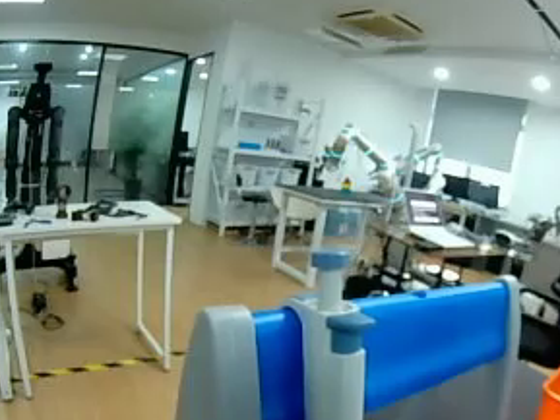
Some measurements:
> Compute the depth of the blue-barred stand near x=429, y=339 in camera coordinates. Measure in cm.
25.4 centimetres
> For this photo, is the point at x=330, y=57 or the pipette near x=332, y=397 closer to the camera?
the pipette near x=332, y=397
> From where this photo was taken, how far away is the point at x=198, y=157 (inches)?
195.8 inches
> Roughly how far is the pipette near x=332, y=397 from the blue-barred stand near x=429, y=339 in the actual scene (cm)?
11.2 centimetres
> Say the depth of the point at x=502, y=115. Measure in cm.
510.6 centimetres
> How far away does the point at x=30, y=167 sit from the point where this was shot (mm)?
2458 millimetres
